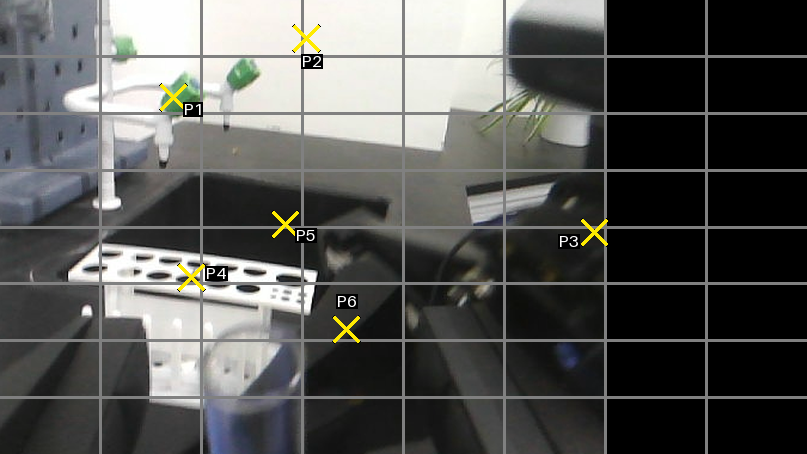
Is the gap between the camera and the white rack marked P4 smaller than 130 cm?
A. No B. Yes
B
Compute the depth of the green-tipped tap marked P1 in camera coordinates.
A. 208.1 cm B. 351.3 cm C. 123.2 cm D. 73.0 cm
D
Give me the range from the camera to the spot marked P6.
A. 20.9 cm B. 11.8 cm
A
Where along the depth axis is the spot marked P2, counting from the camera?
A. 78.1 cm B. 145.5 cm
B
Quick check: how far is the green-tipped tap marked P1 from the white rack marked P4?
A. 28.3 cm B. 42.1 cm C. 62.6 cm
A
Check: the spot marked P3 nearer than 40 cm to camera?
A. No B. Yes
B
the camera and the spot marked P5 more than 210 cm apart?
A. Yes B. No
B
